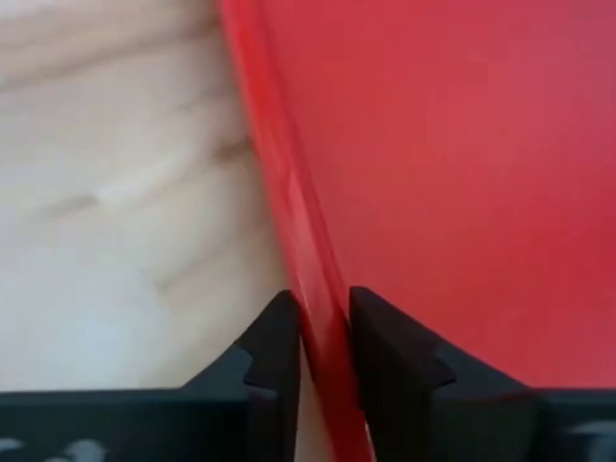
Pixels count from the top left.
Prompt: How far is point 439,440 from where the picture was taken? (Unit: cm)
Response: Approx. 6 cm.

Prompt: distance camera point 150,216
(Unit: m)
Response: Approx. 0.11 m.

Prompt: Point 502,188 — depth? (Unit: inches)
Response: Approx. 6 in.

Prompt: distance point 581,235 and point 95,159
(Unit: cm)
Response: Approx. 16 cm.

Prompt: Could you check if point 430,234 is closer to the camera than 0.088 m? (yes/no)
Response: No.

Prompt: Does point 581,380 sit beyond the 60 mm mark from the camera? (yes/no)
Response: Yes.

